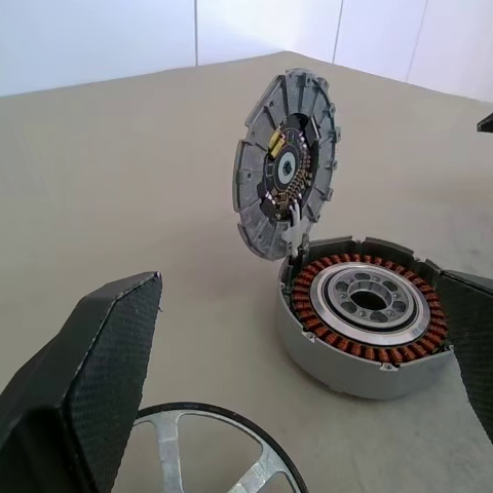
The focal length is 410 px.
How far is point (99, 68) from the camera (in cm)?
57.5
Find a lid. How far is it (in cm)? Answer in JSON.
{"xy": [286, 163], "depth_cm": 17.4}
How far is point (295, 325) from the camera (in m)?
0.172
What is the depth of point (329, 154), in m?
0.199
